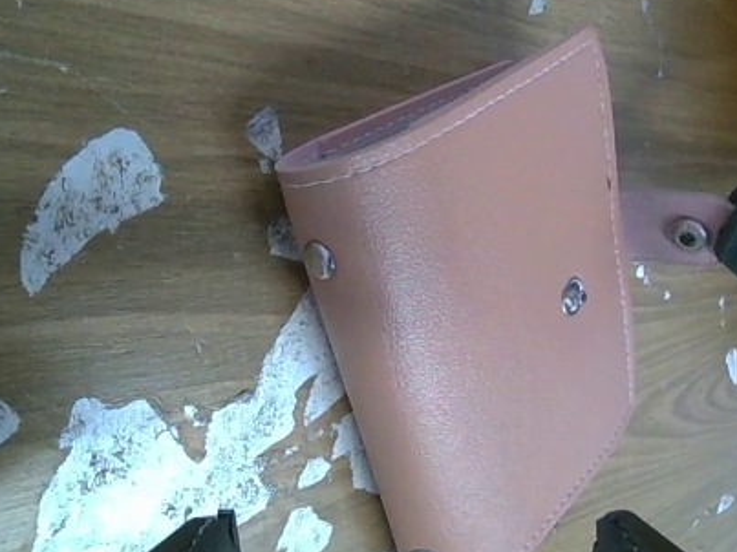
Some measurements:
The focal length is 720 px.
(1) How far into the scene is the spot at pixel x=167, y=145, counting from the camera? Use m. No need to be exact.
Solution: Around 0.11 m.
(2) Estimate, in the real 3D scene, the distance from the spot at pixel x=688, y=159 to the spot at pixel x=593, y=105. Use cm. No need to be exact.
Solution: About 10 cm apart.
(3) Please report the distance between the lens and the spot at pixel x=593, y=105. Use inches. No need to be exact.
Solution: That's 6 in.
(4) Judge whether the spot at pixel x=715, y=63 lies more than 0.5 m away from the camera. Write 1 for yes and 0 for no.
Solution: 0
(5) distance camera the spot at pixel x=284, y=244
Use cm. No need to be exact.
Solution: I'd say 13 cm.
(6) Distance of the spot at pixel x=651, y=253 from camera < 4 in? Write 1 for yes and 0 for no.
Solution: 0
